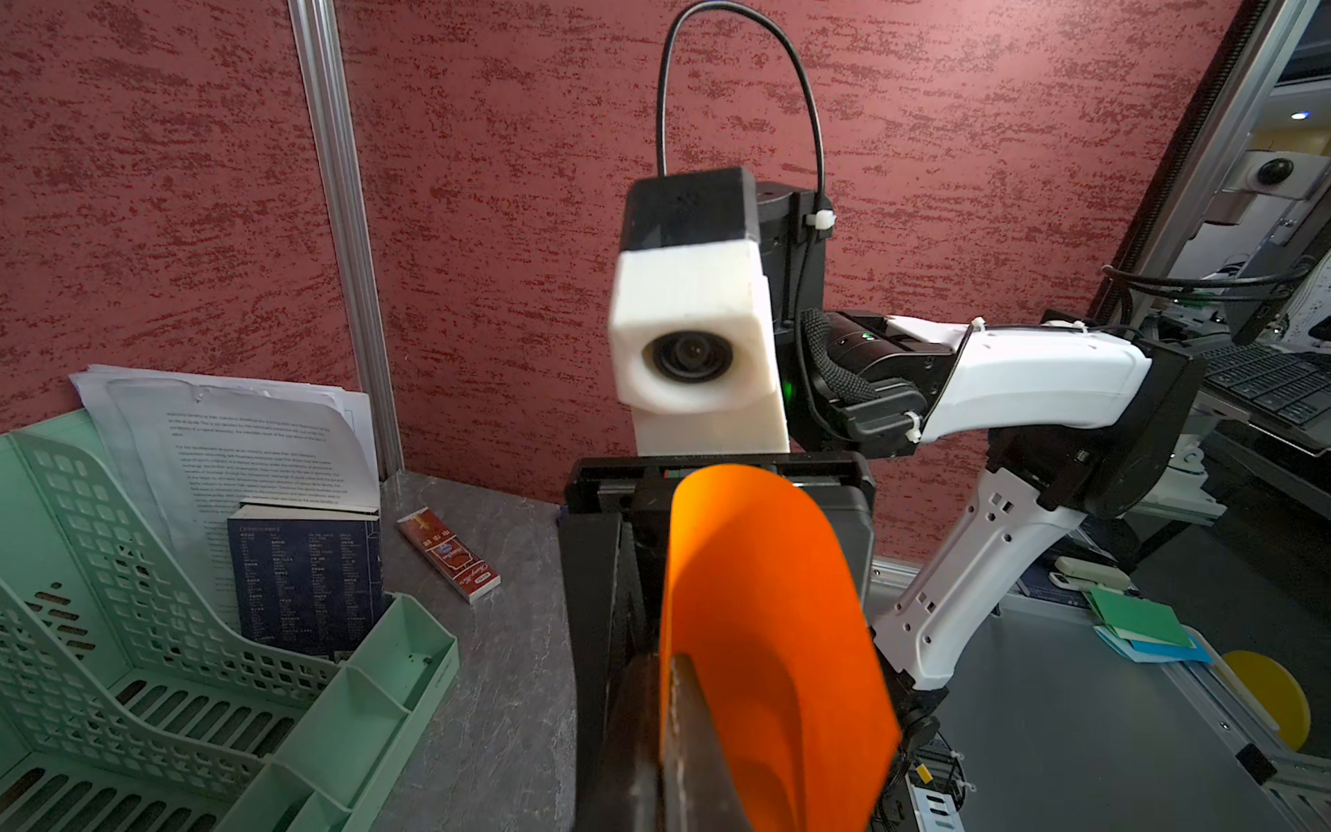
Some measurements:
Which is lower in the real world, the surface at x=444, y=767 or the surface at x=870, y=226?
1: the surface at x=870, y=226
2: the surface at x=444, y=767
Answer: 2: the surface at x=444, y=767
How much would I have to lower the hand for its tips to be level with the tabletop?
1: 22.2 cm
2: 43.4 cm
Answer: 2: 43.4 cm
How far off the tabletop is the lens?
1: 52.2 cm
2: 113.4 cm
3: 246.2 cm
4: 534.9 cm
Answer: 1: 52.2 cm
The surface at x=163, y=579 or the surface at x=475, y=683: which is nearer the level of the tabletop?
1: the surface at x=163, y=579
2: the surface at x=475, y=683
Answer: 2: the surface at x=475, y=683
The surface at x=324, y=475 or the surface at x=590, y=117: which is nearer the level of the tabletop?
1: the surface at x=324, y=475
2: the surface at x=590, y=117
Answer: 1: the surface at x=324, y=475
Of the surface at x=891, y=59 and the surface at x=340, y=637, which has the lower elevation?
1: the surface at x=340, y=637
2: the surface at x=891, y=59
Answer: 1: the surface at x=340, y=637
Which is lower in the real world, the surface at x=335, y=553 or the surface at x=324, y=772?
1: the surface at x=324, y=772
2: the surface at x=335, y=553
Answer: 1: the surface at x=324, y=772
